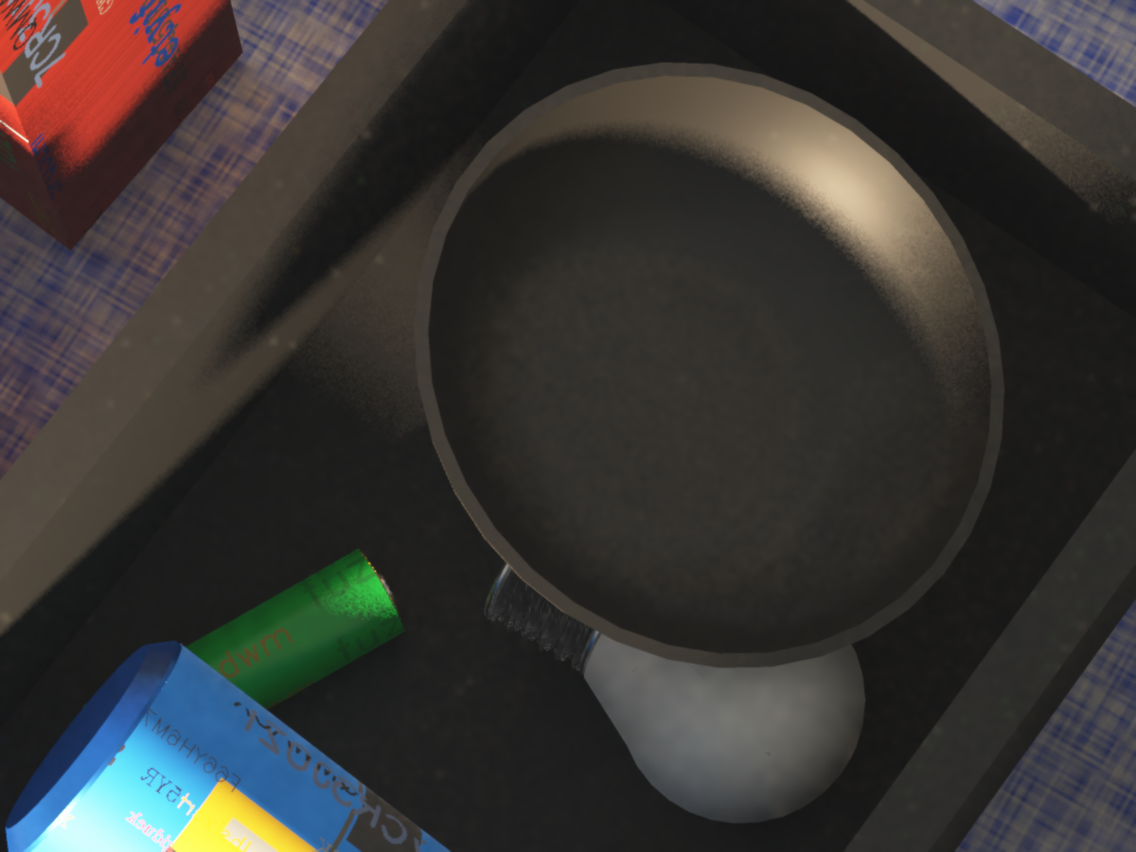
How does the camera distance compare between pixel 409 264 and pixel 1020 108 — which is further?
pixel 409 264

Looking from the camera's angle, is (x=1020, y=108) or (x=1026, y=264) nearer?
(x=1020, y=108)

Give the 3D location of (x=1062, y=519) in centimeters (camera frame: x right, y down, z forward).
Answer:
(11.1, 2.1, 90.3)

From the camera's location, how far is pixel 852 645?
89.4 cm

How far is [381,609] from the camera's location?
0.879m

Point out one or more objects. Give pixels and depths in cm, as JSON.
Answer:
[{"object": "bowl", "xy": [709, 365], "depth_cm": 86.7}]

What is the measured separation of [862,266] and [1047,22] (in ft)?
0.345

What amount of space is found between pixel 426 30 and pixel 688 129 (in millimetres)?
60

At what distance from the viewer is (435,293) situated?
2.707ft

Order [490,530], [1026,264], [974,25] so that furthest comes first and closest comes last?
1. [1026,264]
2. [974,25]
3. [490,530]

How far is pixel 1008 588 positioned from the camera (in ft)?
2.946

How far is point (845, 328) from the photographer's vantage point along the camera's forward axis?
2.866 feet

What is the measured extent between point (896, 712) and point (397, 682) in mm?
111

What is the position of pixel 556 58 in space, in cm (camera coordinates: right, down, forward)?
(-0.3, -8.6, 93.9)

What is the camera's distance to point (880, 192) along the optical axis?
86.4cm

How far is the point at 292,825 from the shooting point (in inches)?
30.37

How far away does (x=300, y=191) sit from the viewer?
852 mm

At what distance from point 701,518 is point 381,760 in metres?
0.094
